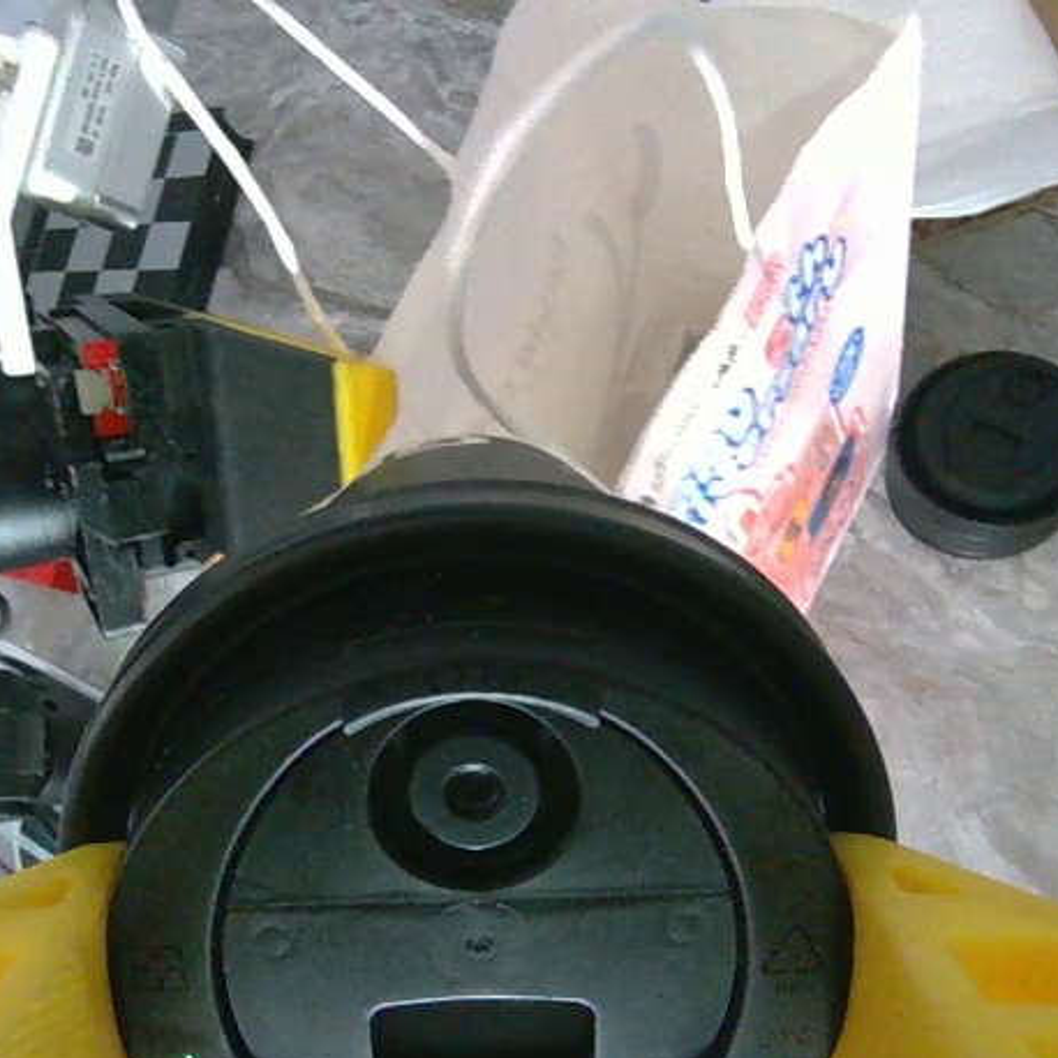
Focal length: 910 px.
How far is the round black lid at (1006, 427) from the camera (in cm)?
41.5
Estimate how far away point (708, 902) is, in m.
0.080
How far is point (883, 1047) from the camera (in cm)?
7.5
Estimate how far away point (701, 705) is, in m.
0.075
